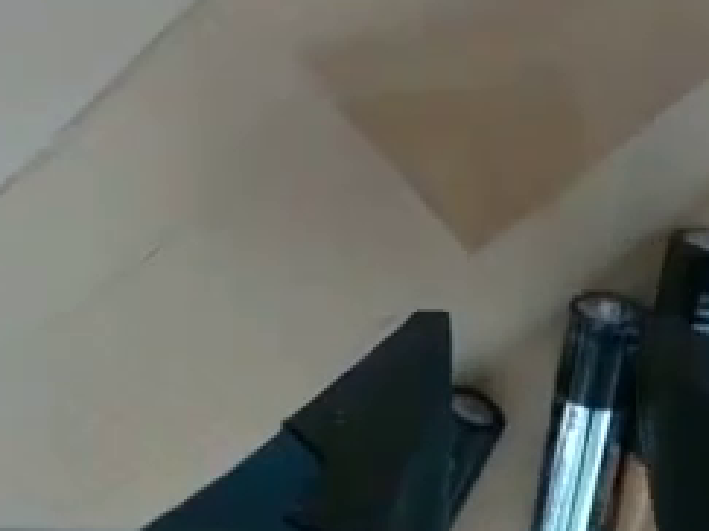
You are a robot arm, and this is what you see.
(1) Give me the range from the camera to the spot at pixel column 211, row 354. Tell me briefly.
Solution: About 0.134 m.
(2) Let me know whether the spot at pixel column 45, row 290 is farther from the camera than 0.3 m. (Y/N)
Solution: N
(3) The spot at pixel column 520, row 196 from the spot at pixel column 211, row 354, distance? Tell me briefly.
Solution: Roughly 0.048 m in a straight line.
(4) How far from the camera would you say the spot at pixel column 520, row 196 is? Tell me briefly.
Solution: It's roughly 0.118 m from the lens.
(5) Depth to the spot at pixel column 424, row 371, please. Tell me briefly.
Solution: Approximately 0.089 m.
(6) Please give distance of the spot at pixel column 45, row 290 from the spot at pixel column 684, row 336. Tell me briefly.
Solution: Close to 0.086 m.
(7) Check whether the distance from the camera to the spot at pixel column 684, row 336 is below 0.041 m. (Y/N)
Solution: N
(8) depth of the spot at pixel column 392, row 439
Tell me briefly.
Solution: Close to 0.075 m.
